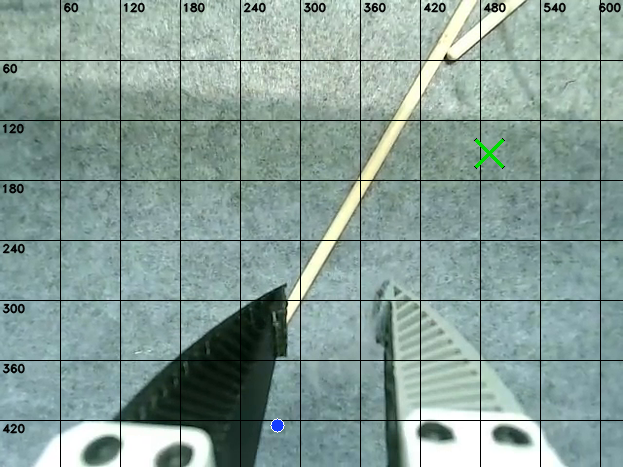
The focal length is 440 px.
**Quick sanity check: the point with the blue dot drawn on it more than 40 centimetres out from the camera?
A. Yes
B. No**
B

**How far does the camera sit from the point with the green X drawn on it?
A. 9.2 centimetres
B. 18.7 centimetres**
B

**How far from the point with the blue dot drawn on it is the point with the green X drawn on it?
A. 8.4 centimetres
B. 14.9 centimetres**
B

